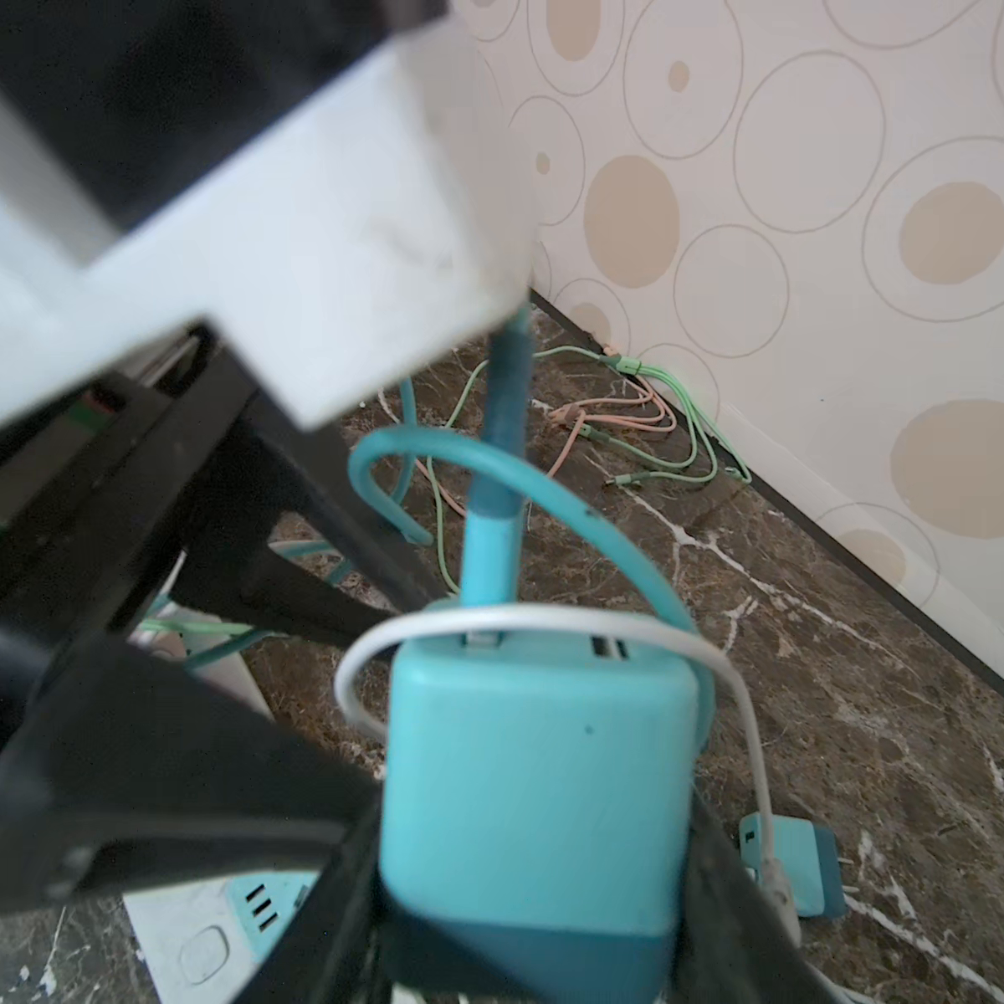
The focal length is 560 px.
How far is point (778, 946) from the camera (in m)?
0.062
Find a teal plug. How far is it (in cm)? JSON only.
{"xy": [545, 729], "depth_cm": 6.9}
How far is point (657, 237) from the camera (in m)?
0.504
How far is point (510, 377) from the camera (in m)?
0.072
